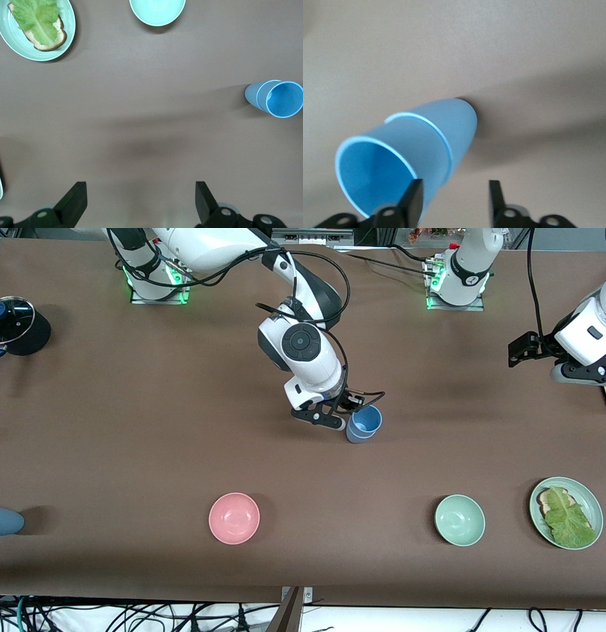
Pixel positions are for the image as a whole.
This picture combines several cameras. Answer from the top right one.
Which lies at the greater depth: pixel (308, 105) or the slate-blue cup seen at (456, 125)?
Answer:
Pixel (308, 105)
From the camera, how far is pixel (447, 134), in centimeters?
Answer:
21.6 centimeters
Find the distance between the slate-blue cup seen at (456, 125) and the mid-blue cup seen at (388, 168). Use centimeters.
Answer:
7.6 centimeters
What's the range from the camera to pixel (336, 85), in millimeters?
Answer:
375 millimeters
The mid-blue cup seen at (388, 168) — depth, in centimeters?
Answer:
23.3 centimeters
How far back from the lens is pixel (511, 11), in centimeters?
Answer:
26.0 centimeters
